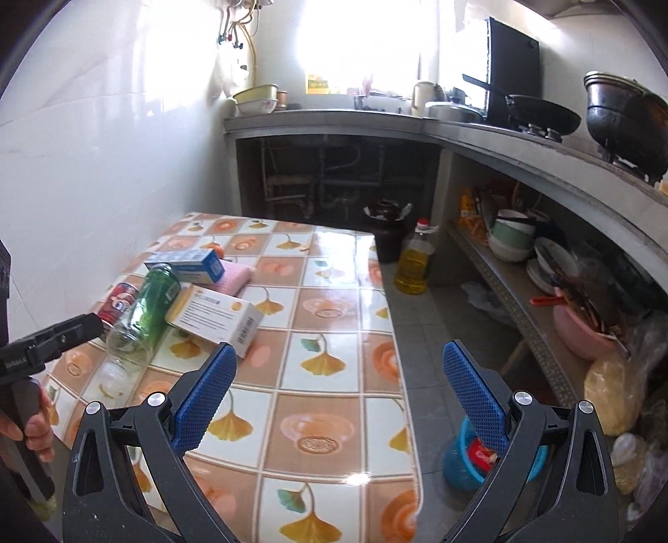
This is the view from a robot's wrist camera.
[INFO] depth offset point <429, 325> relative to the pink cloth at <236, 276> (millimeters): 605
[INFO] range the pink cloth at <236, 276> to the blue bin at <464, 464> (millimeters): 583
[INFO] the oil bottle at <413, 263> observed depth (millimeters): 1117
[INFO] the blue bin at <464, 464> depth from viewpoint (millimeters): 383
[INFO] the kitchen counter at <501, 138> camera depth (millimeters): 480
[INFO] point <455, 238> depth from viewpoint (millimeters): 960
[INFO] estimated depth of point <396, 394> (millimeters): 266
[INFO] distance between the kitchen counter at <501, 138> and the oil bottle at <413, 263> (millimeters): 703
